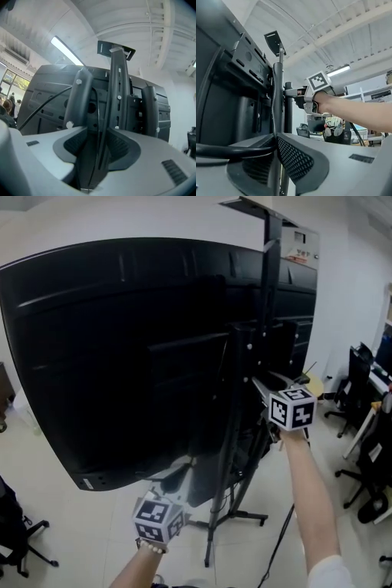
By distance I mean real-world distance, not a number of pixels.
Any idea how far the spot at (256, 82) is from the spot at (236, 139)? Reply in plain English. Approximately 20 centimeters.
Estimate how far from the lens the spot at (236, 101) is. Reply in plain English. The depth is 24 centimeters.
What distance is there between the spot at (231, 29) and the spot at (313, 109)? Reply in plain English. It's about 46 centimeters.
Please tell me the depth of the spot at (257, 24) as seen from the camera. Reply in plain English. That's 116 centimeters.
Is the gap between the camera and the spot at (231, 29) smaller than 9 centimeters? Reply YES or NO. NO.
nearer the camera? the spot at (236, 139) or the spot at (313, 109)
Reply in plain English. I'd say the spot at (236, 139).
